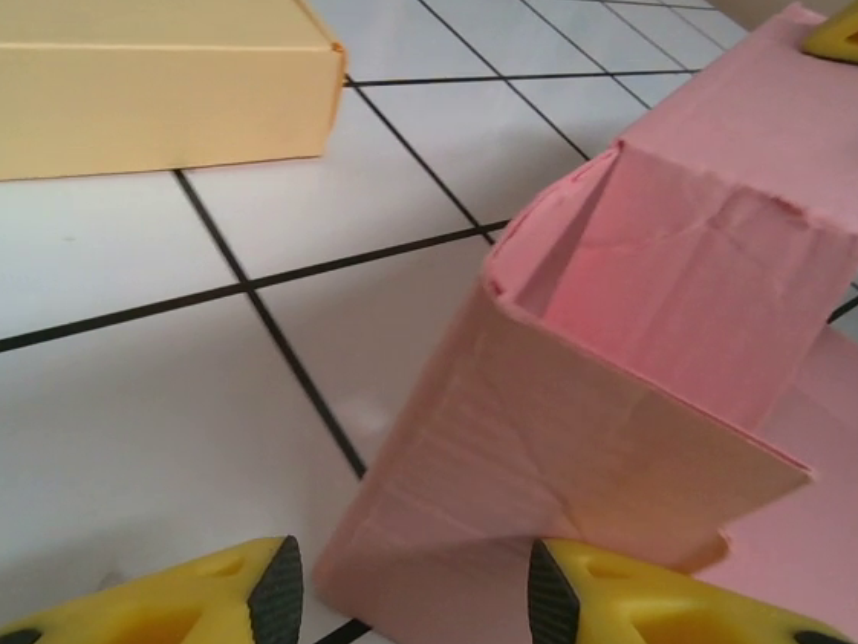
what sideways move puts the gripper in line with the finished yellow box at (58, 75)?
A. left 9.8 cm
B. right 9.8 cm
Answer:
A.
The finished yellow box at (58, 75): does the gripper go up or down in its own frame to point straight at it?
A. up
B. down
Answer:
A.
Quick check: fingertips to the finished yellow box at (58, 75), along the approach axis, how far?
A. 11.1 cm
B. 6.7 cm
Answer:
A.
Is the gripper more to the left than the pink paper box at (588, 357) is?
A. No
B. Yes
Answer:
B.
